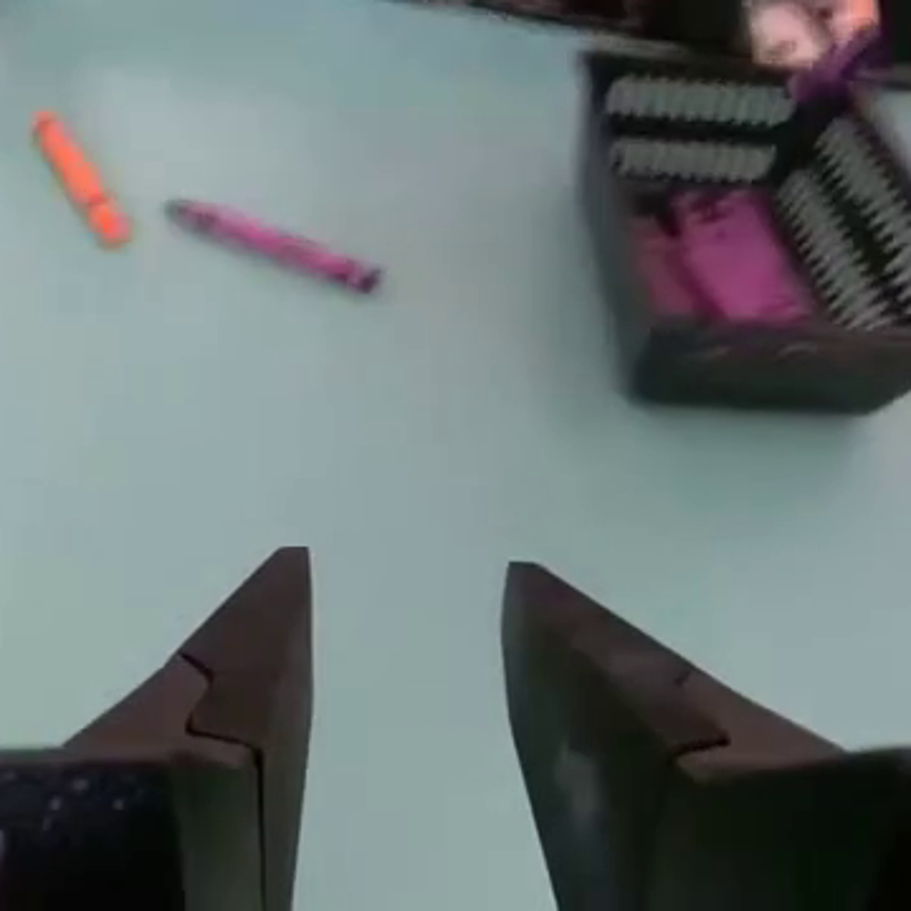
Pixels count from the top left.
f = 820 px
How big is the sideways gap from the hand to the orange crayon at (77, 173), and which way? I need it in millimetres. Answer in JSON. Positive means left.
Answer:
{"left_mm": 116}
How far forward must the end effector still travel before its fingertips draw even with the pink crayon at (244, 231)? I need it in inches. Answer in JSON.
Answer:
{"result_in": 9.0}
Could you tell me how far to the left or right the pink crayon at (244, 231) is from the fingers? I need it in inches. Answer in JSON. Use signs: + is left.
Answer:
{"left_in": 1.8}
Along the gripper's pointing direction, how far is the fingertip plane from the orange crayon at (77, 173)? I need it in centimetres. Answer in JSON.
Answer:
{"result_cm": 25.4}
